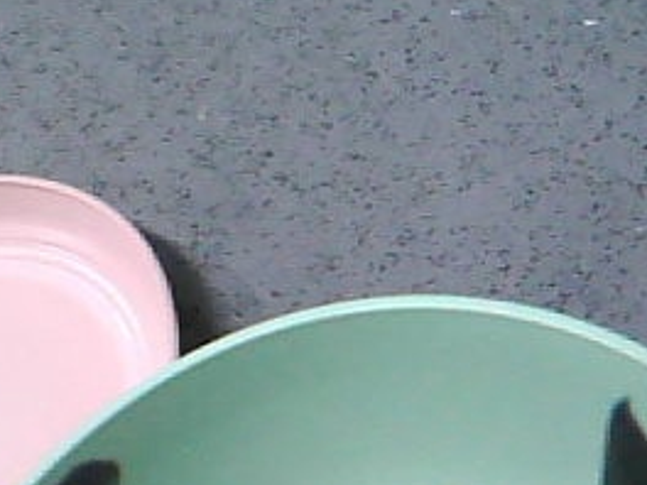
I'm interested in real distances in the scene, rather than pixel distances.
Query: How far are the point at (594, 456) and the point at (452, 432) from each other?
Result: about 0.035 metres
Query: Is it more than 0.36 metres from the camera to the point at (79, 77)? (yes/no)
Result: yes
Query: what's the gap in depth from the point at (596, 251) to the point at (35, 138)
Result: about 0.103 metres
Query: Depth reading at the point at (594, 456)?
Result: about 0.273 metres
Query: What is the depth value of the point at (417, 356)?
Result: about 0.276 metres
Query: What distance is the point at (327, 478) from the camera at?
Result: about 0.300 metres
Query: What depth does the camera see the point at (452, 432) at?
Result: about 0.289 metres
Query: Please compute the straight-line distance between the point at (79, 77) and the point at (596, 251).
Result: about 0.232 metres
